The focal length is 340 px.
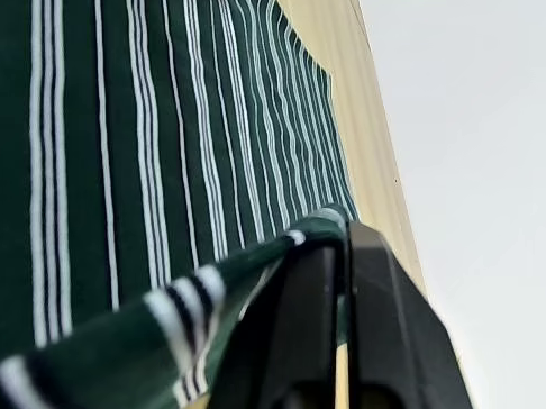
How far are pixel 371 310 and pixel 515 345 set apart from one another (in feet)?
2.153

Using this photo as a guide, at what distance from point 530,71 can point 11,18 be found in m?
0.734

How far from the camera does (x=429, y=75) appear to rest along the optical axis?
0.663 metres

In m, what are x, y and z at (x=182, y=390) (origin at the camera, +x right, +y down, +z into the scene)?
(-0.030, 0.062, 0.119)

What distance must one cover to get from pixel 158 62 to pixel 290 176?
0.422 ft

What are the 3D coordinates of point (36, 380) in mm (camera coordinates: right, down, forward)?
(-55, 41, 86)

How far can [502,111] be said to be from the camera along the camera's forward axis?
593 mm

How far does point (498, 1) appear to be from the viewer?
1.999 feet

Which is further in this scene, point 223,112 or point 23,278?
point 223,112

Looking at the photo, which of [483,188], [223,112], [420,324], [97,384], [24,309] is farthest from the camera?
[483,188]

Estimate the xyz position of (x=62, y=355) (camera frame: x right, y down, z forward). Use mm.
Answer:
(-50, 36, 87)

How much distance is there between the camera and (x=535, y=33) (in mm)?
574

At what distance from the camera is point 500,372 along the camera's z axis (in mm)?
545

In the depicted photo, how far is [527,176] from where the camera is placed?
56.3cm

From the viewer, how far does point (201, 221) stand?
184 millimetres

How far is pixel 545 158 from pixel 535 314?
26.7 centimetres

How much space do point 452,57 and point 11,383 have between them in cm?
77.1

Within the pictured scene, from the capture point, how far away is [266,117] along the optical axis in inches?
10.50

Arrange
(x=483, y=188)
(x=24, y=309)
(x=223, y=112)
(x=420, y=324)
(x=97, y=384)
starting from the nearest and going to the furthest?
(x=420, y=324)
(x=97, y=384)
(x=24, y=309)
(x=223, y=112)
(x=483, y=188)

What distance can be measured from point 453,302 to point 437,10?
22.83 inches

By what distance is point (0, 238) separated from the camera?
12.1 centimetres

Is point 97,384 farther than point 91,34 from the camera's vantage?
No

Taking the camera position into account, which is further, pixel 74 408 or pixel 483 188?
pixel 483 188
